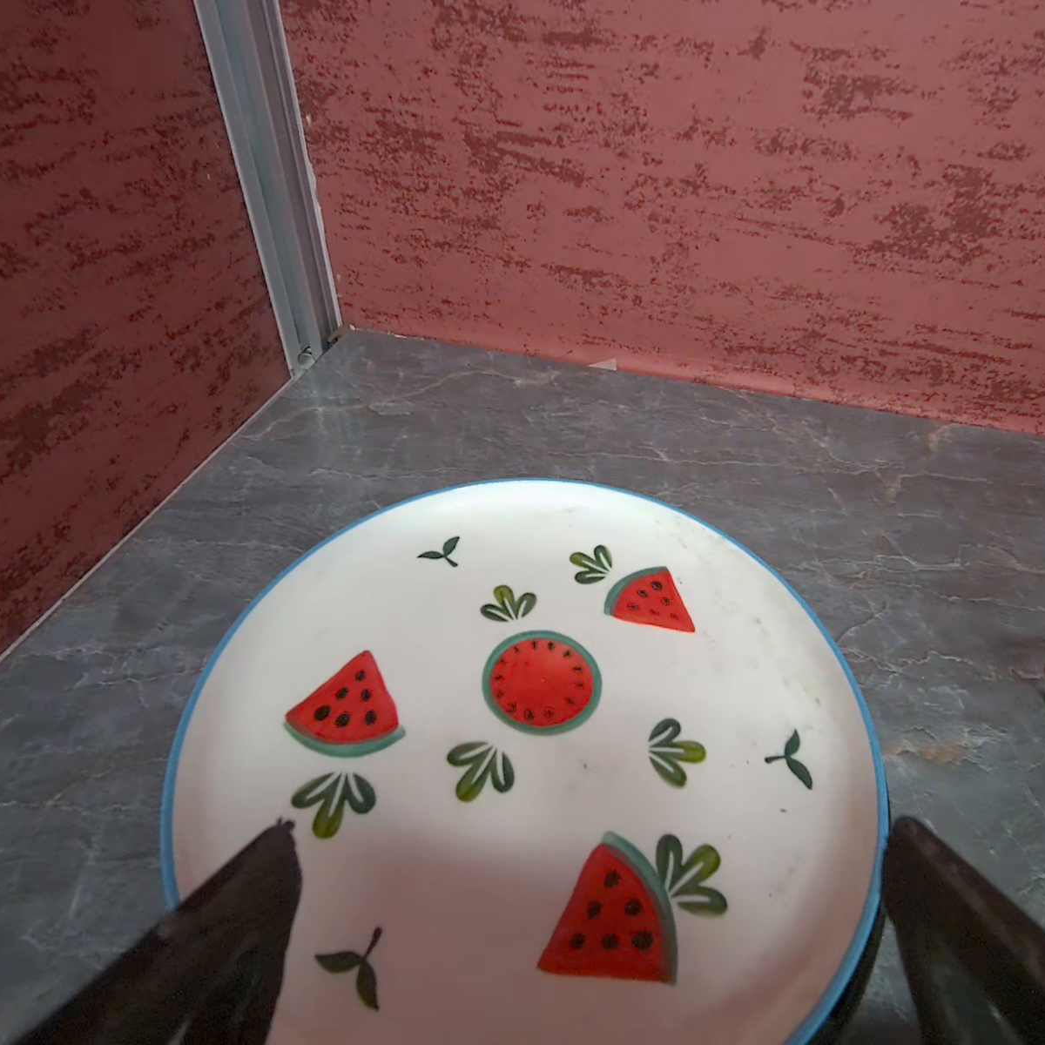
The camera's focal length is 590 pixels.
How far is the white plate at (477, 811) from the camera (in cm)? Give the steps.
Actual size: about 19.9 cm
Edge pixels: (171, 762), (879, 762)
Size in pixels = 879 - 171 = 708 px
Depth = focal length * actual size / size in pixels = 590 * 19.9 / 708 = 16.6 cm
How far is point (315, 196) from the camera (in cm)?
41.9
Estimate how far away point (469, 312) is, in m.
0.456
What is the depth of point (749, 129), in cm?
35.2
